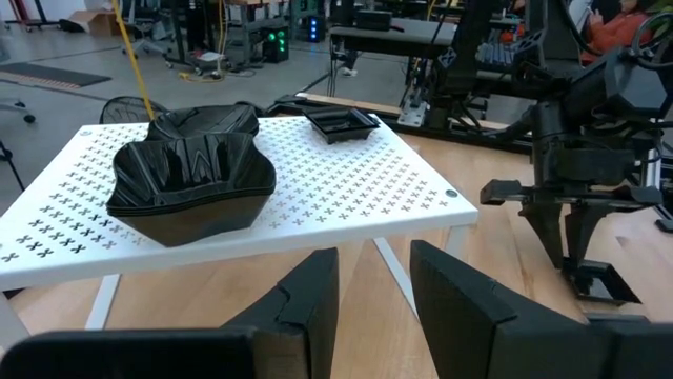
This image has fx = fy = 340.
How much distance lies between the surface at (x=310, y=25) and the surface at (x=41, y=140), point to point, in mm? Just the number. 3878
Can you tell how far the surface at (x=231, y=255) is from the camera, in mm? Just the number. 209
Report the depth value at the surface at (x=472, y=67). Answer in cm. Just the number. 64.2
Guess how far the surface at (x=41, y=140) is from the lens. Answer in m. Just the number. 2.441
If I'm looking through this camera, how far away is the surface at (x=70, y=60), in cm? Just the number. 414.2
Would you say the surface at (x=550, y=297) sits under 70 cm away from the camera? Yes
